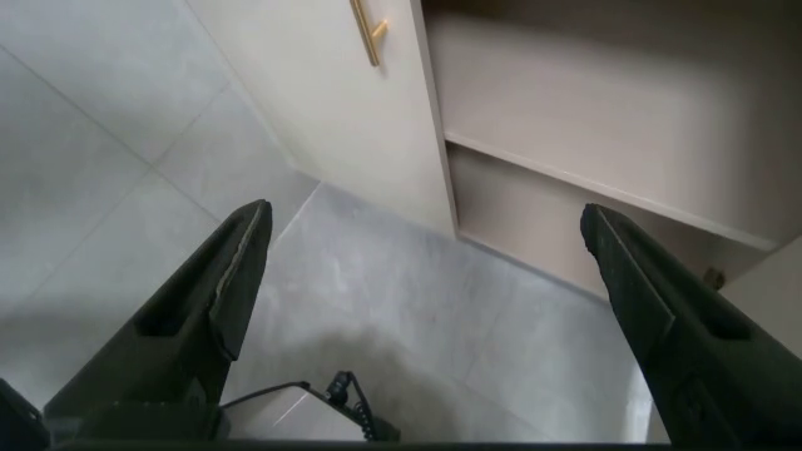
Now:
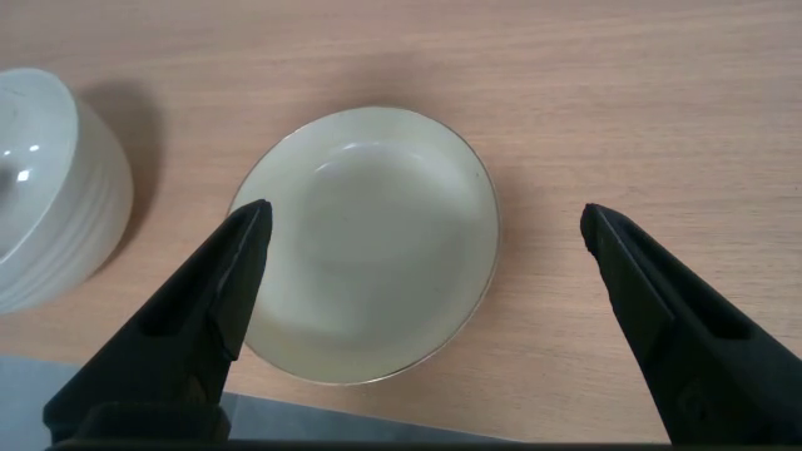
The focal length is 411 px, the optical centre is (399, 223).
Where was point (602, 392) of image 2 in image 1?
out of view
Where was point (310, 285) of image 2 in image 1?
out of view
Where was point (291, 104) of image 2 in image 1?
out of view
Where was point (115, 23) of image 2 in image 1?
out of view
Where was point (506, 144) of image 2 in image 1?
out of view
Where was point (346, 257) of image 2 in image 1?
out of view
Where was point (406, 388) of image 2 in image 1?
out of view
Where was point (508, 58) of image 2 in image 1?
out of view
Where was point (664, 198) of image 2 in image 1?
out of view
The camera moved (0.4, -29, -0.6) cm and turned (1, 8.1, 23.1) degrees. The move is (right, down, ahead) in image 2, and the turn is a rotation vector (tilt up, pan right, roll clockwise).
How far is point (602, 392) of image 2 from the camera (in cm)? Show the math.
In image 1: out of view, so can't triangulate
Depth ≈ 15.6 cm
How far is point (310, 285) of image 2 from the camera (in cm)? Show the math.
In image 1: out of view, so can't triangulate
Depth ≈ 20.7 cm
